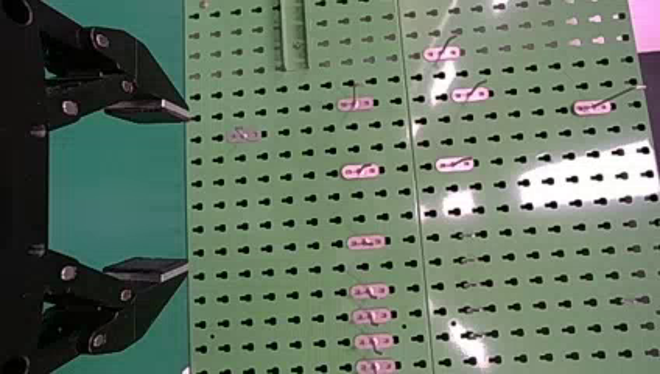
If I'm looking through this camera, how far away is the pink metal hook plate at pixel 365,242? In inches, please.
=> I'd say 27.1 inches.
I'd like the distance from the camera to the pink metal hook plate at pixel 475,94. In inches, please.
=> Maybe 28.0 inches.
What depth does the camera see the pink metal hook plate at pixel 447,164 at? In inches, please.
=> 27.5 inches or so.
